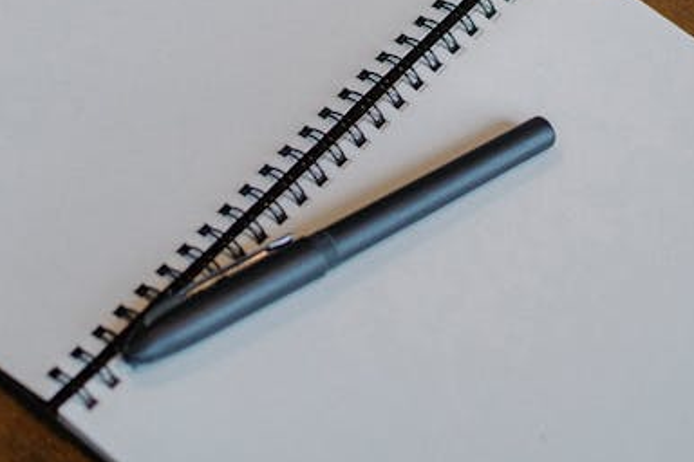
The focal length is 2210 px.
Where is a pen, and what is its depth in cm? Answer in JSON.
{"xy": [322, 248], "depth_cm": 63.8}
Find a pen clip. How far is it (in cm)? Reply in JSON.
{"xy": [223, 273], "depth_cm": 63.7}
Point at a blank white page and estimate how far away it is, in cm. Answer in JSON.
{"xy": [93, 40], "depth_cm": 68.3}
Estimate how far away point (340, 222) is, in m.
0.644
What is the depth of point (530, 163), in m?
0.662
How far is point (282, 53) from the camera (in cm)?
68.0
